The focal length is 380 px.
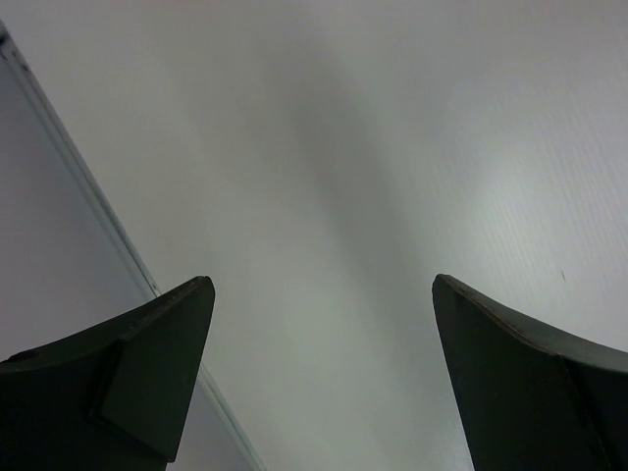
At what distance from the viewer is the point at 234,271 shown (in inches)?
14.21

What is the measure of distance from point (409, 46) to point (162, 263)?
29.9 cm

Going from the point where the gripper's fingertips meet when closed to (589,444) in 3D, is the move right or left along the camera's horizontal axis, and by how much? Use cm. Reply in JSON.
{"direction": "right", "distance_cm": 4.5}

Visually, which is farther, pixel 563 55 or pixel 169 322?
pixel 563 55

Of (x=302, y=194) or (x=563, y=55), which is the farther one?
(x=302, y=194)

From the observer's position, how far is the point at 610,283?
0.862ft

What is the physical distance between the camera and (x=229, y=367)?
15.98 inches

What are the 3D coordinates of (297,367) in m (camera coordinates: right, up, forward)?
(-0.021, -0.129, 0.376)

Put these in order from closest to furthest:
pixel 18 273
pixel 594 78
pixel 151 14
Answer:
1. pixel 594 78
2. pixel 151 14
3. pixel 18 273

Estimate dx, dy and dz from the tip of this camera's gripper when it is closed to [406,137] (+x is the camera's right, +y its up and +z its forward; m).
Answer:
(0.062, 0.089, 0.124)

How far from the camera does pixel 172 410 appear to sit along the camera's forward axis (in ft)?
0.362

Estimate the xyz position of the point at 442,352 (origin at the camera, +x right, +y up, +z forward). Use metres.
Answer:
(0.103, -0.098, 0.321)

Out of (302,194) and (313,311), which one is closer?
(302,194)

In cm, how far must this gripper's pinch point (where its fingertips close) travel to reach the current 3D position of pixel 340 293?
18.7

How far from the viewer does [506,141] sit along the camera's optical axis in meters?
0.254

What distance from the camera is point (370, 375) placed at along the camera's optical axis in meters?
0.352

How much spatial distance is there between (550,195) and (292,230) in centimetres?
19.3

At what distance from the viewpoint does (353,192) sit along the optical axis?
299mm

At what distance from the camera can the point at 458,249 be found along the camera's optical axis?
288 mm

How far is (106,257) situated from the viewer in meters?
0.438

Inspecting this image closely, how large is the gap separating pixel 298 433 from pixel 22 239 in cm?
34.3

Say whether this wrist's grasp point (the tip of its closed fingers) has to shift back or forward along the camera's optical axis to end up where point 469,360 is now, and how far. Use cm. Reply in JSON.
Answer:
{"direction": "back", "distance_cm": 3.7}

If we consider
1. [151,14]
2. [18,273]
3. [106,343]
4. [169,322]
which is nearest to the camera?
[106,343]

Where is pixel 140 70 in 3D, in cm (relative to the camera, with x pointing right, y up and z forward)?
(-15.1, 14.1, 32.2)

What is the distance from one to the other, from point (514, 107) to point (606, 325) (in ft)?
0.558

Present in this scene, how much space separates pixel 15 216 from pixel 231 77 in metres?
0.268

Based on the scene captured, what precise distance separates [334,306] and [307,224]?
78 millimetres
